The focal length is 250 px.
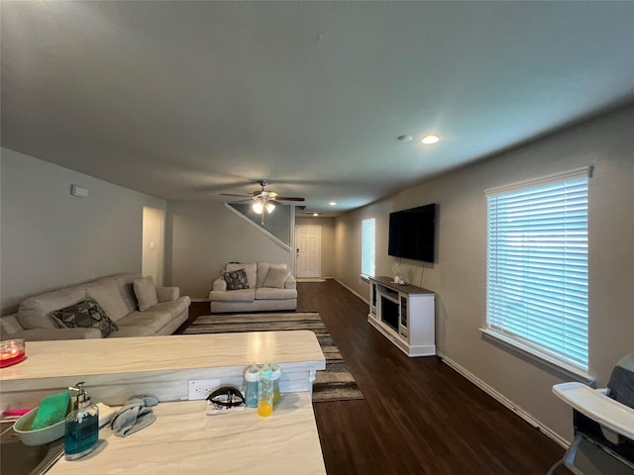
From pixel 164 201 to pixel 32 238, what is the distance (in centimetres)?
327

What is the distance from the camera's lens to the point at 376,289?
15.4ft

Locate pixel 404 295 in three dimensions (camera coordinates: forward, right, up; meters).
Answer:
(3.56, 1.23, -0.81)

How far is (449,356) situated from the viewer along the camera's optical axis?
126 inches

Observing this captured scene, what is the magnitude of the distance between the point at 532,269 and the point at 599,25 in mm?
1805

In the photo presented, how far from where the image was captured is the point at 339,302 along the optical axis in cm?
612

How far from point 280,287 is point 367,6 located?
5117 mm

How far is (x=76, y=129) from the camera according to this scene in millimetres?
2016

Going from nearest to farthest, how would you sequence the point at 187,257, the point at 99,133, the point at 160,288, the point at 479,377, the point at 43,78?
the point at 43,78 < the point at 99,133 < the point at 479,377 < the point at 160,288 < the point at 187,257

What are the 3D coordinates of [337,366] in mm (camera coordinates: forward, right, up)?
(3045, 244, -1551)

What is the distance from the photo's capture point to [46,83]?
1422mm

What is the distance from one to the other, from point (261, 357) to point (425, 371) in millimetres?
2672

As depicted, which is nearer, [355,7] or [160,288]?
[355,7]

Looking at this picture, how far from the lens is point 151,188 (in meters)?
4.43

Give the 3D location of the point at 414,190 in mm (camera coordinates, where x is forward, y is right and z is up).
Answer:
(4125, 1586, 765)

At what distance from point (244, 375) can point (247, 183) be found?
11.1 feet

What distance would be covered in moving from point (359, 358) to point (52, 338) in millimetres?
3122

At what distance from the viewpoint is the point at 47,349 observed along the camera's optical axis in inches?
45.4

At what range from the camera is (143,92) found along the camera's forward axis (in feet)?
4.94

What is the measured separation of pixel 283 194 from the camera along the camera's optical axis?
199 inches

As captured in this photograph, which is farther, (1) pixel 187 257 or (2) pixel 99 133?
(1) pixel 187 257

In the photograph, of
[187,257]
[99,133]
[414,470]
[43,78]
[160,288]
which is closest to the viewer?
[43,78]

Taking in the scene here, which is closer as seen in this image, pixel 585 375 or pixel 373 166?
pixel 585 375
